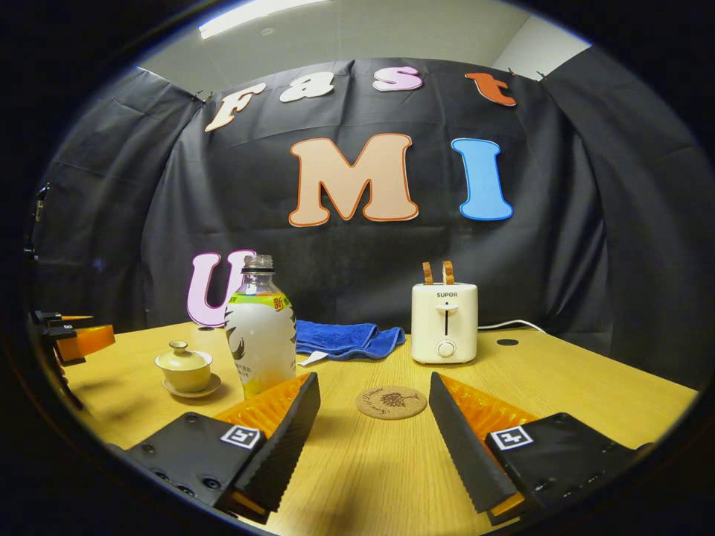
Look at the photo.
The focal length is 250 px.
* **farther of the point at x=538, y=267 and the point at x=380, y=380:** the point at x=538, y=267
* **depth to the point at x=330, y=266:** 73 centimeters
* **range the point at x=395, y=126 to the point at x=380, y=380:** 83 centimeters
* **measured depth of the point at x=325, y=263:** 73 centimeters
